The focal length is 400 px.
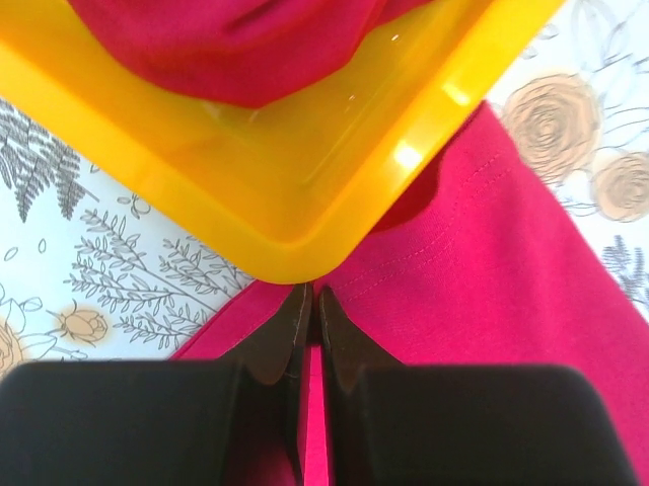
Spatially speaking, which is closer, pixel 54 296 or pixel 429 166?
pixel 429 166

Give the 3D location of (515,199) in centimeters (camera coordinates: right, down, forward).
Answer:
(7.7, -1.8, 15.3)

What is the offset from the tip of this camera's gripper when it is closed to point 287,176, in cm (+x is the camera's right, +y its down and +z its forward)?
(-1.0, -4.4, 0.0)

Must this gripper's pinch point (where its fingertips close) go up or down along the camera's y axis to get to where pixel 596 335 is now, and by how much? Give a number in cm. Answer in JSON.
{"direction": "down", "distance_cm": 2.1}

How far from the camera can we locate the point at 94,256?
167mm

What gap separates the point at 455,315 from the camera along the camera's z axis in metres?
0.17

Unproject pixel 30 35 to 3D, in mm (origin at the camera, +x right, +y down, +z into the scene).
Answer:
(-69, -51, 96)

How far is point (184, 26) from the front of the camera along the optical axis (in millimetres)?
105

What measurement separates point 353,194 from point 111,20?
8.8 cm

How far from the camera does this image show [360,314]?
16.9cm

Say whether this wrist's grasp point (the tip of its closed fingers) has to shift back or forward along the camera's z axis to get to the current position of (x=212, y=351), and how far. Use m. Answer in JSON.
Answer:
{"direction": "forward", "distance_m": 0.029}

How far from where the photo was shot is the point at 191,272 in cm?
16.9

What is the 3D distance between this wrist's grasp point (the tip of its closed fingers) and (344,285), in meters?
0.02

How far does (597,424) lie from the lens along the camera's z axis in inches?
1.20

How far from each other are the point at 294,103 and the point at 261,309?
3.34 inches

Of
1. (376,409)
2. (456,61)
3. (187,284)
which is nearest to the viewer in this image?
(376,409)

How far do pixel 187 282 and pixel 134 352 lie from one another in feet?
0.15

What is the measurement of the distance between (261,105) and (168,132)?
0.04 metres

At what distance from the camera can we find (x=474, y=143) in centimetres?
14.9

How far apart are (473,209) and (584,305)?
67mm

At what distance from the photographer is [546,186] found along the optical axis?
0.503ft

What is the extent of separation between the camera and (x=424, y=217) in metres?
0.16

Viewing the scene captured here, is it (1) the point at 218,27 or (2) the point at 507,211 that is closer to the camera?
(1) the point at 218,27

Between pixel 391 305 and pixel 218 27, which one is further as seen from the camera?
pixel 391 305

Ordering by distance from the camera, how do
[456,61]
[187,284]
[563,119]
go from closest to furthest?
[456,61] → [563,119] → [187,284]

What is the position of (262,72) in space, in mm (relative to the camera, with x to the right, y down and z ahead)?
(-16, -52, 119)

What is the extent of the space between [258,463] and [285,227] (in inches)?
2.68
